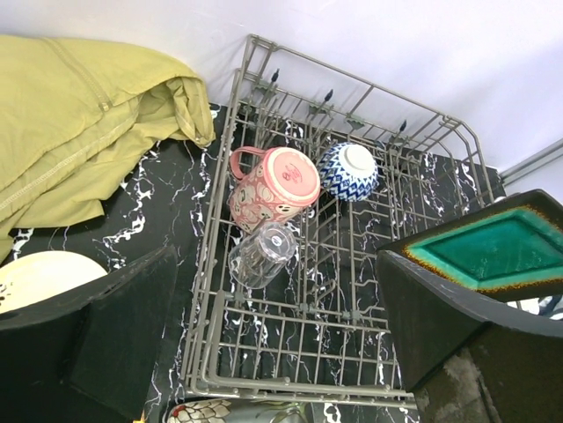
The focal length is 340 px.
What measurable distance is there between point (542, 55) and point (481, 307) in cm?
69.5

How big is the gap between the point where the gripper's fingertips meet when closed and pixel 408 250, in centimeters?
34.6

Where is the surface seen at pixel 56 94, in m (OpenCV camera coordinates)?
(-0.308, -0.163, 0.462)

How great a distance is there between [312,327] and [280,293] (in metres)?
0.073

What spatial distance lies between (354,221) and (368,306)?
0.158 metres

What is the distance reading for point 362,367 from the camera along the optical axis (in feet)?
1.754

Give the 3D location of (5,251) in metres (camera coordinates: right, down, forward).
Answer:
(-0.343, 0.046, 0.419)

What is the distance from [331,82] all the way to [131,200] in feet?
1.268

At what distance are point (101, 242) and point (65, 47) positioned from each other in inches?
11.22

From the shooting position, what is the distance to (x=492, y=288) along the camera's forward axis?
0.479 m

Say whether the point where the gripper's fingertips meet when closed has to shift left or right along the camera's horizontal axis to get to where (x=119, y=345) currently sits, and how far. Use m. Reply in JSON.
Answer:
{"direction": "left", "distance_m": 0.045}

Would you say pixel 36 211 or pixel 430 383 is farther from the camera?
pixel 36 211

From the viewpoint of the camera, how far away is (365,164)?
1.947 ft

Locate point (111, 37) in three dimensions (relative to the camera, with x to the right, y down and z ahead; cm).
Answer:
(-25.7, -26.5, 50.8)

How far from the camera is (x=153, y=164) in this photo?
0.550 metres

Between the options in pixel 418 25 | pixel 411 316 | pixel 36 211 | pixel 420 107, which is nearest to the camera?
pixel 411 316

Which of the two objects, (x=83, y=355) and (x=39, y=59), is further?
(x=39, y=59)

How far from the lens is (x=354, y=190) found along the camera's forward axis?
1.940ft

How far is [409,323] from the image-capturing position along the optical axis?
11.4cm

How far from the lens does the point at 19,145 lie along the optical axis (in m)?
0.433

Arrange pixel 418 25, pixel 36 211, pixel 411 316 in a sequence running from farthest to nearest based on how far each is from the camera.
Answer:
pixel 418 25, pixel 36 211, pixel 411 316

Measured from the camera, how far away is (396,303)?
12.6 centimetres

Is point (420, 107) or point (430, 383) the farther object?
point (420, 107)

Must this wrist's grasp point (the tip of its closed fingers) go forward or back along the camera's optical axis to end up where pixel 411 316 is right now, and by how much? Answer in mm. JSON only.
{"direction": "back", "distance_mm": 37}

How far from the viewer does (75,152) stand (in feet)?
1.536

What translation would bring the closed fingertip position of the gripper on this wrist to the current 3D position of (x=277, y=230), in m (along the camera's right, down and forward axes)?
(-0.004, -0.001, 0.252)

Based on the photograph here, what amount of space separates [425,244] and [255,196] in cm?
22.5
